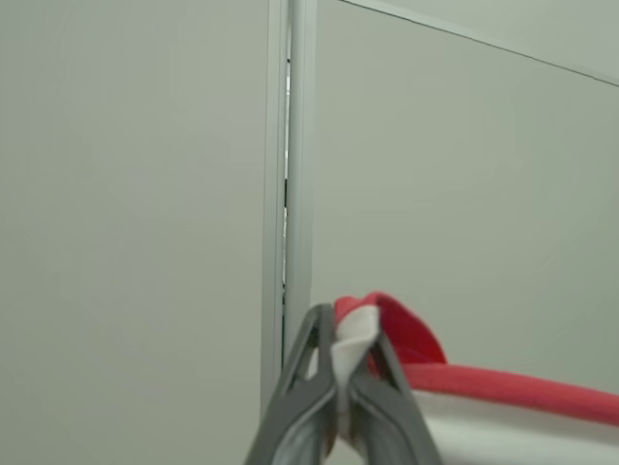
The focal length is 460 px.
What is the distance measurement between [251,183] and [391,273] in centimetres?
25.6

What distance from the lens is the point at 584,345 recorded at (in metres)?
0.85

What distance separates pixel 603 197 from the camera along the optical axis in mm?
931

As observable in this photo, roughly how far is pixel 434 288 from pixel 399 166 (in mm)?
211

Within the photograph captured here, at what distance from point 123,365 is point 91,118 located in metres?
0.32

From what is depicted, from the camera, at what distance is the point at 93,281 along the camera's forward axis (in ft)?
1.94

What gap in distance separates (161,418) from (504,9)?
927mm

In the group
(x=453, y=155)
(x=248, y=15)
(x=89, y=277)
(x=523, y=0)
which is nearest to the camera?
(x=89, y=277)

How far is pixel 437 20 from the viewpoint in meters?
0.85

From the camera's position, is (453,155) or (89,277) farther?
(453,155)

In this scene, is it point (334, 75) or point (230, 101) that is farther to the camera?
point (334, 75)

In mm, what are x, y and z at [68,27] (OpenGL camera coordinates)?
(-303, 257, -642)

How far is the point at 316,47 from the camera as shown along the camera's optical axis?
0.76m

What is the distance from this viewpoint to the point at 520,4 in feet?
3.03

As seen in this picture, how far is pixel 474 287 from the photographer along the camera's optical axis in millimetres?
787

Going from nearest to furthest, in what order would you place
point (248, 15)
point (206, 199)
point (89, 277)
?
1. point (89, 277)
2. point (206, 199)
3. point (248, 15)

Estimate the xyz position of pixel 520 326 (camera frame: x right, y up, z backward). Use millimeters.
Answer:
(385, -171, -809)

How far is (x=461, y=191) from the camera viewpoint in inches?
31.93

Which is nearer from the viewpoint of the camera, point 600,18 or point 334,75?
point 334,75

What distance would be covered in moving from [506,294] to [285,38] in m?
0.56

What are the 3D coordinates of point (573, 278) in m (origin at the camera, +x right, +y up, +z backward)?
(0.517, -0.089, -0.870)

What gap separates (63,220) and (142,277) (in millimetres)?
112

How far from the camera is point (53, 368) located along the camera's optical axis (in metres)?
0.56
